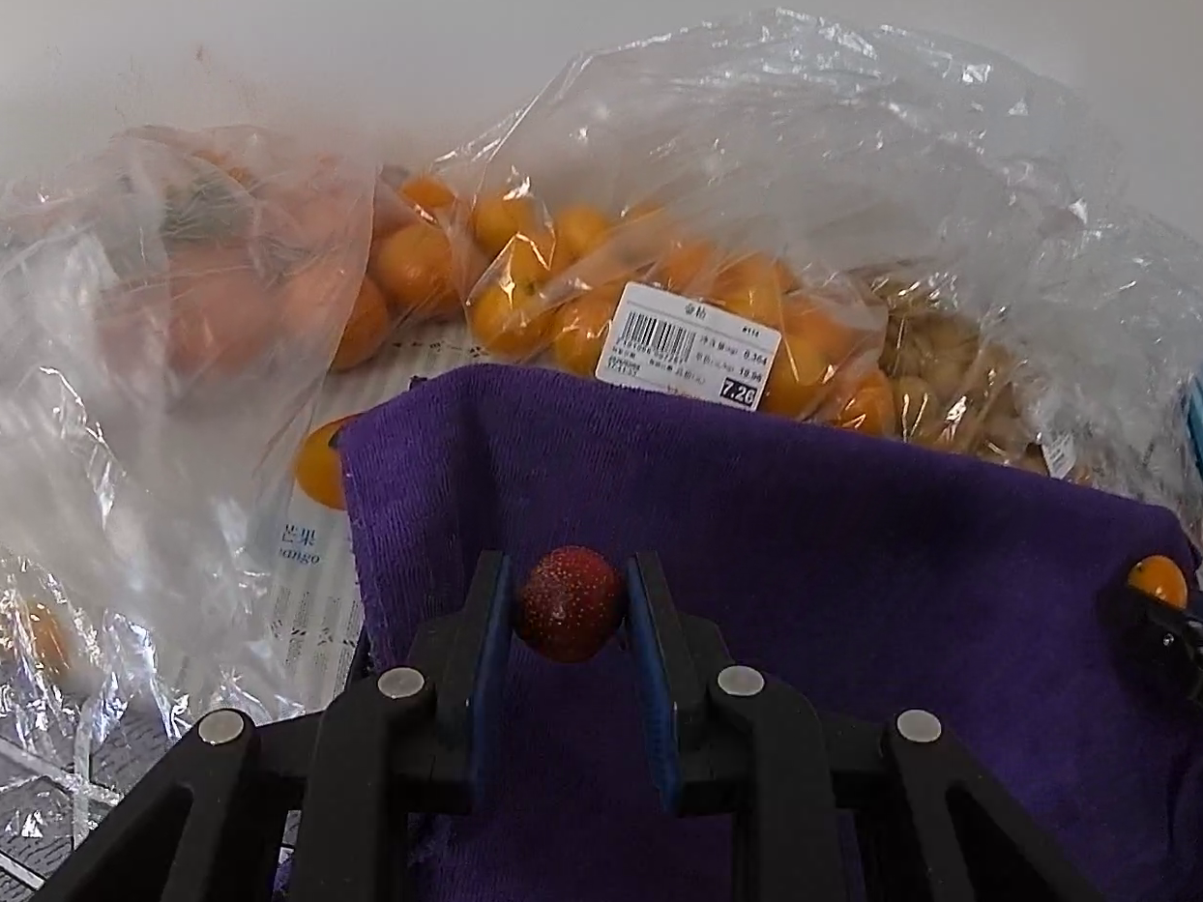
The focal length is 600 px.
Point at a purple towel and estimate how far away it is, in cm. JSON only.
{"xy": [885, 577], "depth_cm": 16.9}
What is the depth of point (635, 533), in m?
0.168
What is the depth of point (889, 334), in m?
0.222
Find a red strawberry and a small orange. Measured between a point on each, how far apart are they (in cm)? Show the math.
Red strawberry: pixel (573, 595), depth: about 10.5 cm
Small orange: pixel (315, 469), depth: about 17.7 cm
Gap in the image plane: about 8.3 cm
Depth gap = 17.7 - 10.5 = 7.2 cm
Distance = sqrt(gap in the image plane^2 + depth gap^2) = sqrt(8.3^2 + 7.2^2) = 11.0 cm
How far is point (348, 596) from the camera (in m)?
0.156
